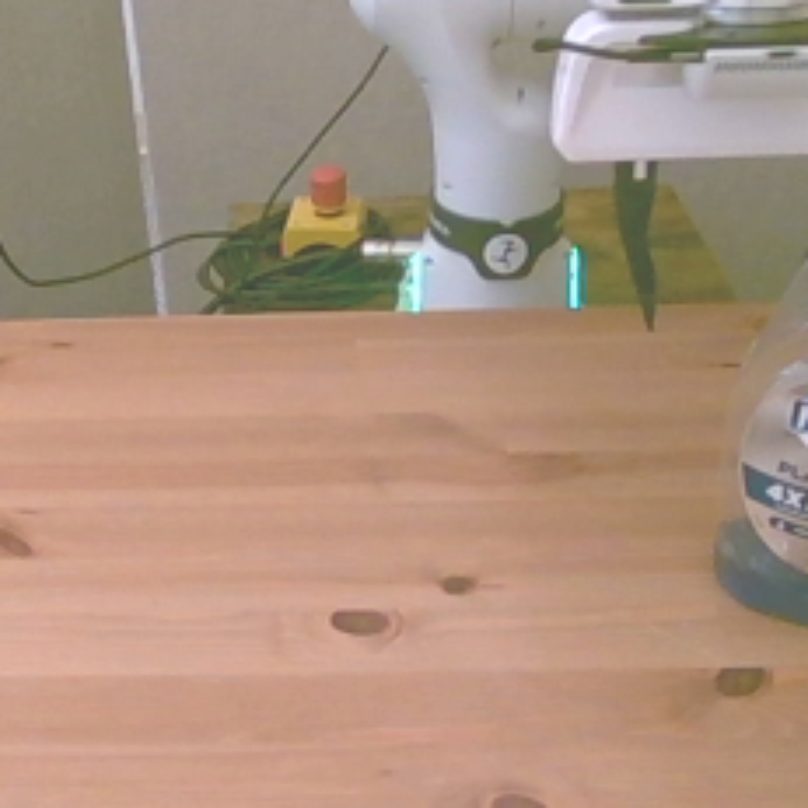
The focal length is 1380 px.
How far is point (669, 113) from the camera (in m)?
0.711
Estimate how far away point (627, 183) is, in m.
0.736
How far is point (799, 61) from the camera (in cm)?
69.8
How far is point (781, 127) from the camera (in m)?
0.710
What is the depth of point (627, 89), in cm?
70.8
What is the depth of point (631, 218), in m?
0.745
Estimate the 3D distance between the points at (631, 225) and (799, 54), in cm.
11.9
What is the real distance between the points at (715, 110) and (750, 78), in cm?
2.3
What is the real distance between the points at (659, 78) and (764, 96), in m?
0.054
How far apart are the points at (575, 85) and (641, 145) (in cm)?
4.9
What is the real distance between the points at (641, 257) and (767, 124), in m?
0.094
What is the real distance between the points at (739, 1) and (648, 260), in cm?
14.8
